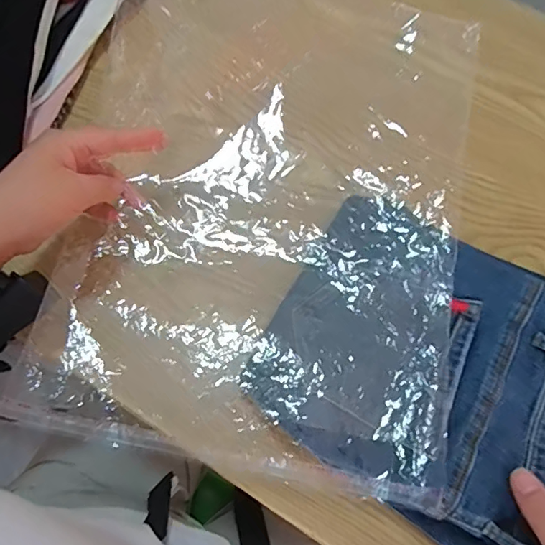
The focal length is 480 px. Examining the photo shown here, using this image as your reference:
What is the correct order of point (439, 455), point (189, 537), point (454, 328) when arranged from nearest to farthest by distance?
point (439, 455) < point (454, 328) < point (189, 537)

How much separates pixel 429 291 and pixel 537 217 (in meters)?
0.171

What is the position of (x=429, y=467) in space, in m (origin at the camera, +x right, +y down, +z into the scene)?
(0.102, 0.128, 0.311)

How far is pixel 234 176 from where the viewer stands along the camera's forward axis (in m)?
0.390

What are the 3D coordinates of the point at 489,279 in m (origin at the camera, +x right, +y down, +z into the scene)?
(0.163, 0.007, 0.370)

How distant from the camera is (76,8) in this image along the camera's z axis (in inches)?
18.61

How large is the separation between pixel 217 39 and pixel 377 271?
323 mm

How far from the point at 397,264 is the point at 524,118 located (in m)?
0.254

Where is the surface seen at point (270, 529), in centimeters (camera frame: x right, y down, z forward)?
(-0.3, 28.5, 51.3)

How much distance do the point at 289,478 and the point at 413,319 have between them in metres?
0.144

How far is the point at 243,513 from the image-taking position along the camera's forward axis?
1.795 ft

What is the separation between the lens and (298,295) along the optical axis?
37.1 cm

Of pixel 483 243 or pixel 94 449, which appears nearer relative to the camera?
pixel 483 243

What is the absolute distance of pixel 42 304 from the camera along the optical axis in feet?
1.103

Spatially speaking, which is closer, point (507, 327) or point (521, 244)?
point (507, 327)

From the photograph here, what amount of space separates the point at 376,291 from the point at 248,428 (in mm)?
139

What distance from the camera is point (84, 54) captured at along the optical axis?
48.5 cm

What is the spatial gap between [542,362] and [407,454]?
12.2 cm

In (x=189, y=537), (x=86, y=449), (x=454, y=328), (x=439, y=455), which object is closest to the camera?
(x=439, y=455)

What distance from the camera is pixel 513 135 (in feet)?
1.631

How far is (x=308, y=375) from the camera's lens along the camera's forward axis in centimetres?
34.0

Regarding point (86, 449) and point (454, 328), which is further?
point (86, 449)

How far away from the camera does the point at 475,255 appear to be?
378 millimetres
